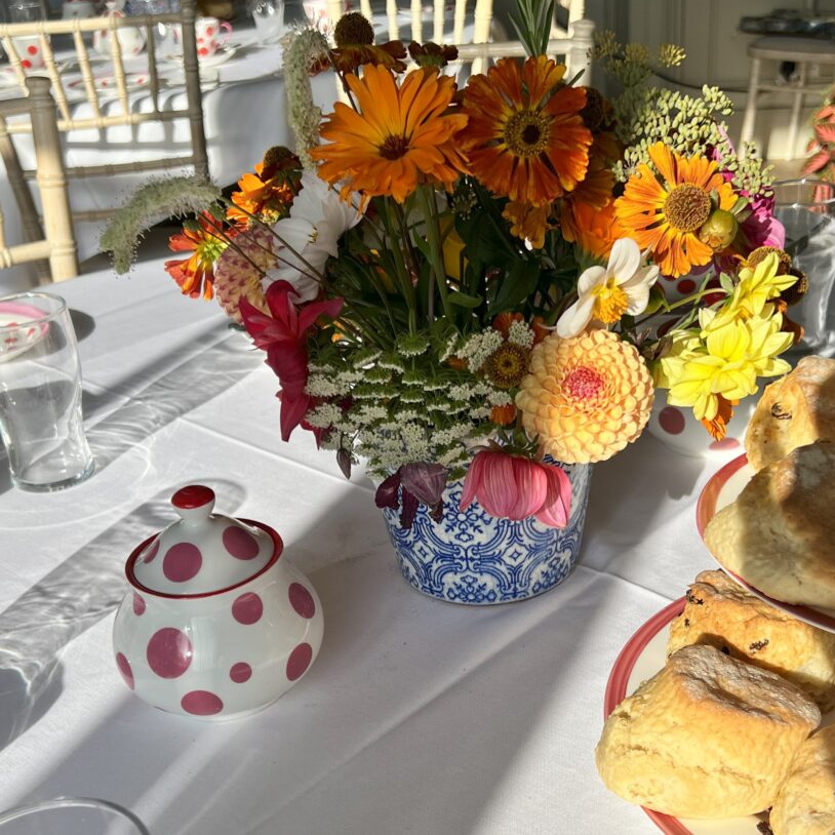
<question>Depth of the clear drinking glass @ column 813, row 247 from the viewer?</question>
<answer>It's about 40.6 inches away.</answer>
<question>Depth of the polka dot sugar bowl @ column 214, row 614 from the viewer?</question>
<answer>It's about 28.2 inches away.</answer>
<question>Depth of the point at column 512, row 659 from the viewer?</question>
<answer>It's about 30.6 inches away.</answer>
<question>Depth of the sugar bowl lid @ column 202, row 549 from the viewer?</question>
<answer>It's about 28.3 inches away.</answer>
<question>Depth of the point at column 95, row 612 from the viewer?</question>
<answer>It's about 32.7 inches away.</answer>
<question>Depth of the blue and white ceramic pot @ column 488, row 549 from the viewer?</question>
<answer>It's about 31.4 inches away.</answer>
